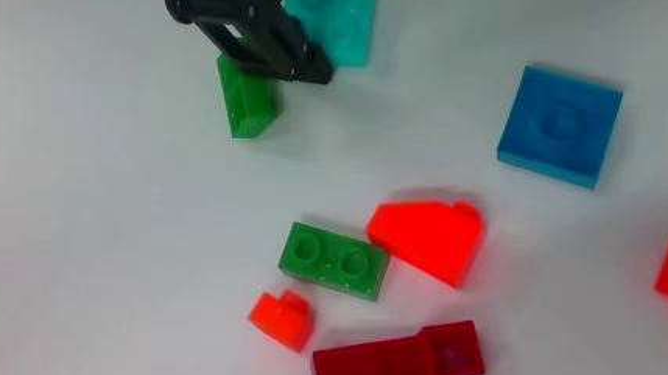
| the small green block @ (321, 257) longest dimension | 3.2 cm |
| the blue block @ (562, 117) est. width | 3.2 cm |
| straight-line distance the blue block @ (562, 117) to the small green block @ (321, 257) | 8.8 cm |
| the small green block @ (321, 257) span across | 1.6 cm |
